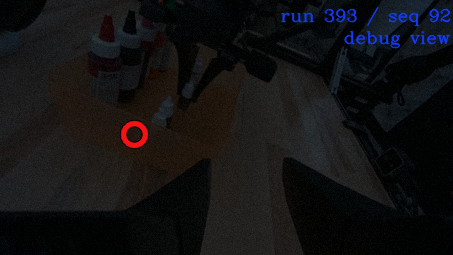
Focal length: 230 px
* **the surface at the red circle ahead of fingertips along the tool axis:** 12.3 cm
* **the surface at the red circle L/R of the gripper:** Left
